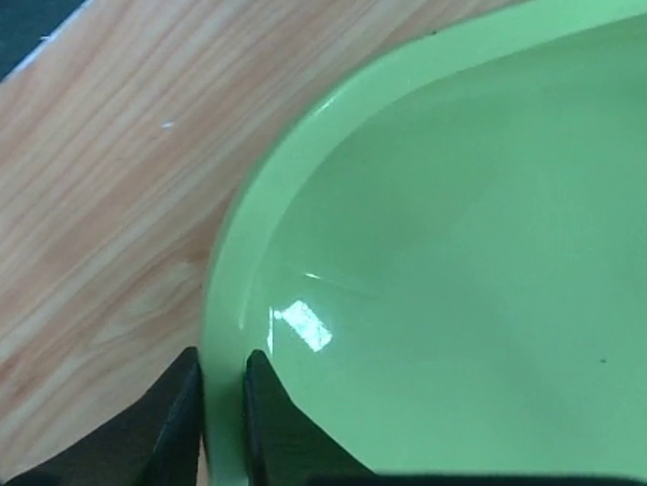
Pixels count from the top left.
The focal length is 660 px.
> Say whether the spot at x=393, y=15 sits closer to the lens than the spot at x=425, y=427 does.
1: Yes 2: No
1
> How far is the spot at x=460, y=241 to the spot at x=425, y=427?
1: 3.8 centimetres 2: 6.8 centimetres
2
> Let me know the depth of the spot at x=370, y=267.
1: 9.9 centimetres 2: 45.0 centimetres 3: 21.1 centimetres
3
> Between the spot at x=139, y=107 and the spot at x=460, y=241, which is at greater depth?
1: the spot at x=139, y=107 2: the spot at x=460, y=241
2
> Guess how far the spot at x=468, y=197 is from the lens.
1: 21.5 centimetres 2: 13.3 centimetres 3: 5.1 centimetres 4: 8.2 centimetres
1
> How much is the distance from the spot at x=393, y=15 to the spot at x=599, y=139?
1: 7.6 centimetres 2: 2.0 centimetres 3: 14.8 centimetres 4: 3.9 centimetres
1
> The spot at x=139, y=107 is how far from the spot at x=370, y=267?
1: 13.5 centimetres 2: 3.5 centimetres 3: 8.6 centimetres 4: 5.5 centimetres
3
